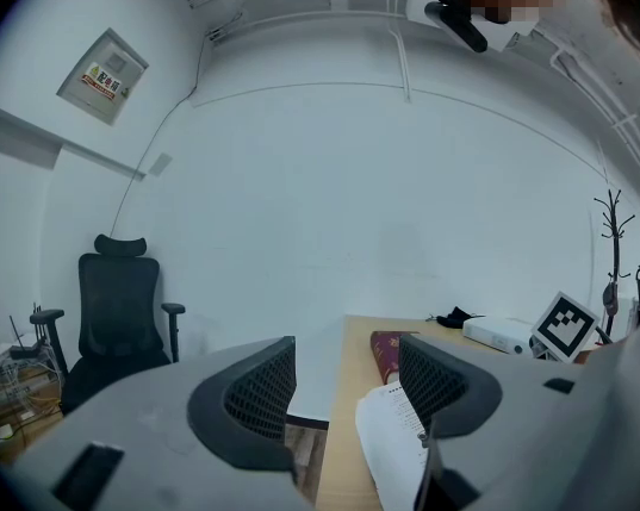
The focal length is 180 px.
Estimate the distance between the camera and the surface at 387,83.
807 millimetres
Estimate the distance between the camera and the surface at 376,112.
820 millimetres
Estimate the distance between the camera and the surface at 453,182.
745 millimetres
